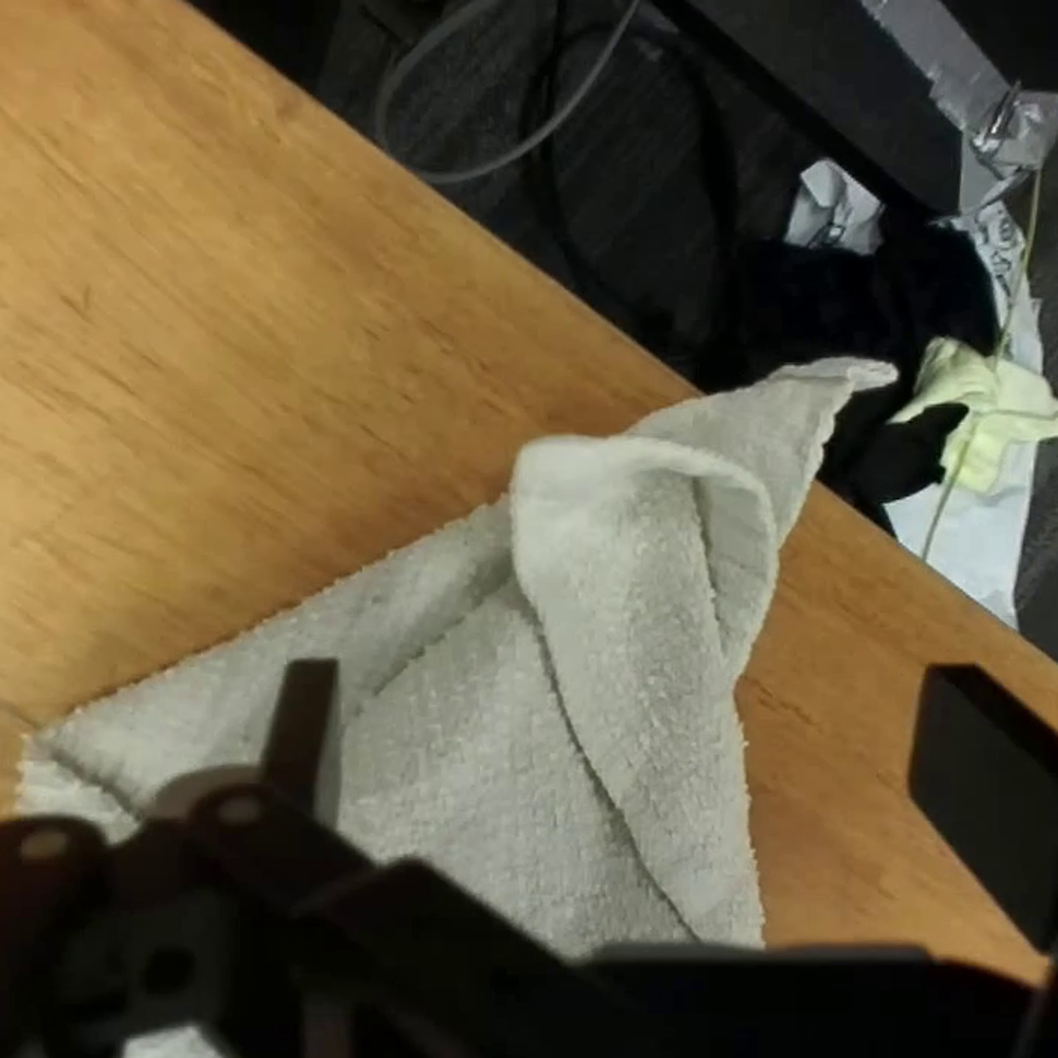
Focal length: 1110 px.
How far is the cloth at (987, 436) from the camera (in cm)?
117.8
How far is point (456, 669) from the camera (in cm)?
22.3
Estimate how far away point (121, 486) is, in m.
0.235
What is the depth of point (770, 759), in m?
0.267
